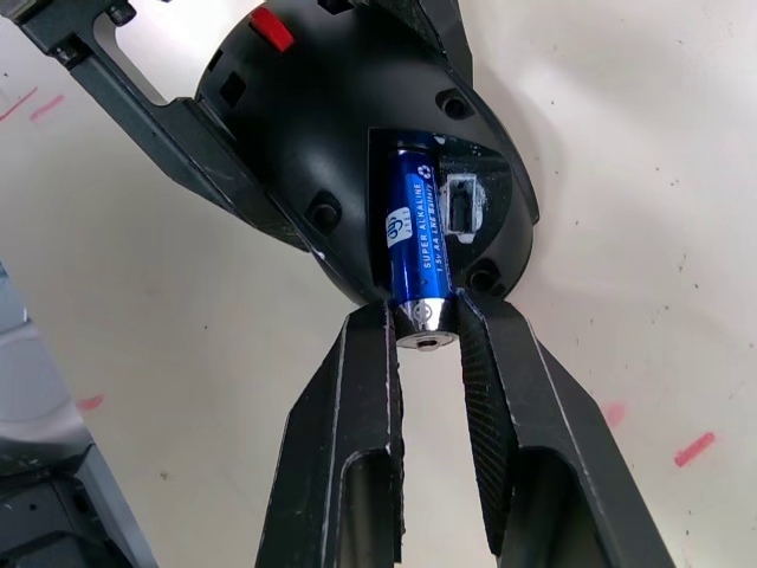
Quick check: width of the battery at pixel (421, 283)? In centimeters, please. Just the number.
1.3
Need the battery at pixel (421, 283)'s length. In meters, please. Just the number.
0.046
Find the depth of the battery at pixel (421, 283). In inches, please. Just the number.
4.0
